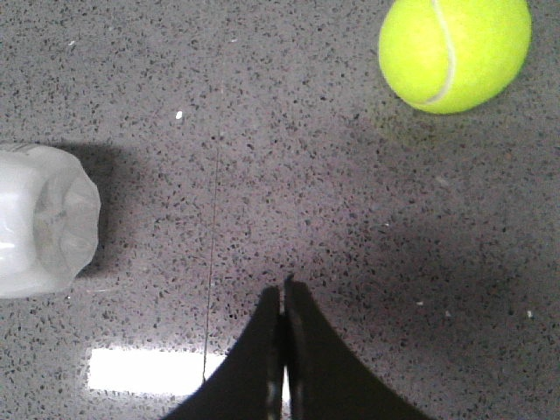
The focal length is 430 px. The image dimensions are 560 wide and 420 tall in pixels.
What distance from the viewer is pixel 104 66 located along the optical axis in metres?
0.261

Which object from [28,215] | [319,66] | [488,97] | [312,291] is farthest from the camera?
[319,66]

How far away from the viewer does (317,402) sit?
6.5cm

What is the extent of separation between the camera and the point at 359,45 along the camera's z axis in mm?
249

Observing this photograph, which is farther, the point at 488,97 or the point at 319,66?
the point at 319,66

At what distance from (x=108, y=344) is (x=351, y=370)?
0.194 meters

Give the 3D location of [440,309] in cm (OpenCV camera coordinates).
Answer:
(8.3, 5.6, 22.0)

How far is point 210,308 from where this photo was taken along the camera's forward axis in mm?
230

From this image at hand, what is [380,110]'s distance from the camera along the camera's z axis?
9.49 inches

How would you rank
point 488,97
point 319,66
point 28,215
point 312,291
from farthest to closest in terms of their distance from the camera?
point 319,66 → point 312,291 → point 488,97 → point 28,215

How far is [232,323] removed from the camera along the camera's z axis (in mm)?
228

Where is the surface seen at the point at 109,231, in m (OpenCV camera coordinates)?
(-0.094, 0.018, 0.243)

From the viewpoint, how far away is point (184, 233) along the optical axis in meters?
0.239

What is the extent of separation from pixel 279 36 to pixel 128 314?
17.9cm

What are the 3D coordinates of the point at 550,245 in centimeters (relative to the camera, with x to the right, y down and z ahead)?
(13.9, 2.3, 22.1)

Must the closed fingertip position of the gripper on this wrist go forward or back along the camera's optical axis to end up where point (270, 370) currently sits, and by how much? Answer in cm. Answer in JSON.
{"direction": "back", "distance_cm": 4.1}

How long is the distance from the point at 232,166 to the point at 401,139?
0.095 m

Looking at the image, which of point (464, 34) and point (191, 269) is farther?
point (191, 269)

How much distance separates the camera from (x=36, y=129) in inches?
10.16

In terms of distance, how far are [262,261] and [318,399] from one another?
0.167 meters

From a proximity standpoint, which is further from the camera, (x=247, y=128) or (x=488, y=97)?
(x=247, y=128)

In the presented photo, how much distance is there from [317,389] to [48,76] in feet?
0.867

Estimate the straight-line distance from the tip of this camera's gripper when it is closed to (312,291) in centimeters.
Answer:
11.3

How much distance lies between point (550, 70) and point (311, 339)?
230 mm

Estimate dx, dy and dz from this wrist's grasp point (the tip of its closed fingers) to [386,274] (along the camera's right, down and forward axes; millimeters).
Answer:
(54, 7, 109)

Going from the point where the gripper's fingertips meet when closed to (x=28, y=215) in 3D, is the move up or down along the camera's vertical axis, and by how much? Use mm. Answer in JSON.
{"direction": "up", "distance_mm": 25}

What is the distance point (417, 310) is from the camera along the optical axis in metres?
0.221
